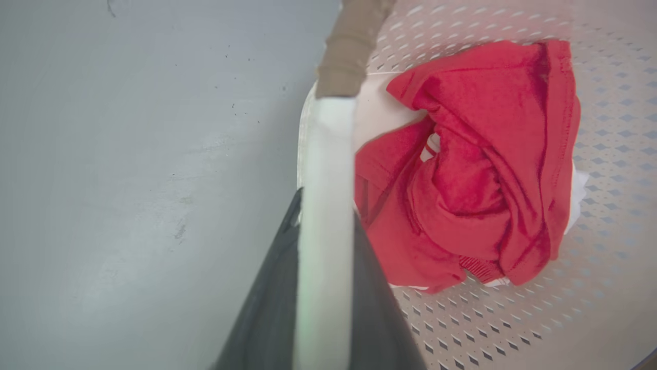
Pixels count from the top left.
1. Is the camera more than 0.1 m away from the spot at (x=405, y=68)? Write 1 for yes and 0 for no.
1
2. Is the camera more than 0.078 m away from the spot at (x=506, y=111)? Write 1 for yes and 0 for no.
1
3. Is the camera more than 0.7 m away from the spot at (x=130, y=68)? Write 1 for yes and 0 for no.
0
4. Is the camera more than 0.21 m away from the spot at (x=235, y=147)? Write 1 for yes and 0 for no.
1
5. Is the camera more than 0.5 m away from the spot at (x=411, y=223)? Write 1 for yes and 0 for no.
0
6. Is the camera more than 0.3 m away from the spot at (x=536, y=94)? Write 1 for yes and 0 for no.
0
